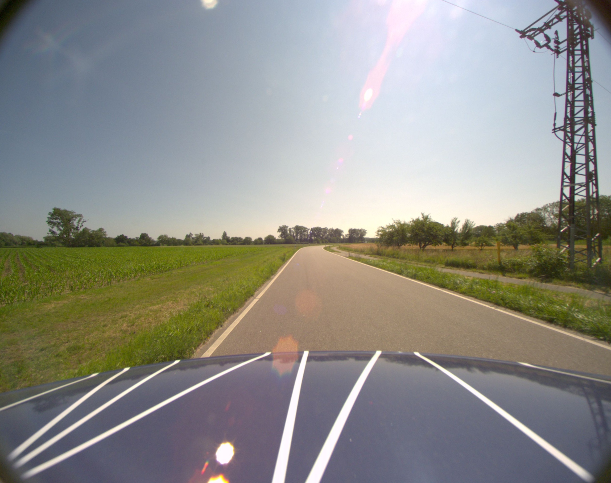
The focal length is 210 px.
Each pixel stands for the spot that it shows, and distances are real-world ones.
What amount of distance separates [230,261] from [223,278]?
11.4 metres

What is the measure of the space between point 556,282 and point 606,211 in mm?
84897

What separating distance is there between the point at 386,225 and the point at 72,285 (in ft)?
117

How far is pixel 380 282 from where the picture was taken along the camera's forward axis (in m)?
8.78

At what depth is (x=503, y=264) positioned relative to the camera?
40.3 feet

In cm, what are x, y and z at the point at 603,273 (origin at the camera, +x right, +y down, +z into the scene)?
(1177, 119, 851)

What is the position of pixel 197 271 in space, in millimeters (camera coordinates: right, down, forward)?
(-8961, 2275, 17639)

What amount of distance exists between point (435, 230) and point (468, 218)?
4.26m

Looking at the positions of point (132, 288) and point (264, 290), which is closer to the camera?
point (264, 290)

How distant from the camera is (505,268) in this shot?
11984mm

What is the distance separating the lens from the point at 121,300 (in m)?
9.02

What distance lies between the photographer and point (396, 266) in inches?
486

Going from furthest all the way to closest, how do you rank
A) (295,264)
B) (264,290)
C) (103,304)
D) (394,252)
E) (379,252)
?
1. (379,252)
2. (394,252)
3. (295,264)
4. (103,304)
5. (264,290)

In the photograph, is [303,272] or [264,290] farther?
[303,272]

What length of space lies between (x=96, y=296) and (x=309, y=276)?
9483 millimetres

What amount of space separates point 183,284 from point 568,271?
19322 mm

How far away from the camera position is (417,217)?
3621 cm

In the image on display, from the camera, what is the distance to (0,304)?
27.6ft

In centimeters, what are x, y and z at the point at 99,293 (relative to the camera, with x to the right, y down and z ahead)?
(-940, 227, 974)

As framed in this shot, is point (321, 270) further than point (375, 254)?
No

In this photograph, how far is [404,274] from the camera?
1028 cm

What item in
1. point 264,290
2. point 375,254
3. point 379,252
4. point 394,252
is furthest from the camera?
point 375,254

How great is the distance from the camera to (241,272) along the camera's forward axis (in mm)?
17449
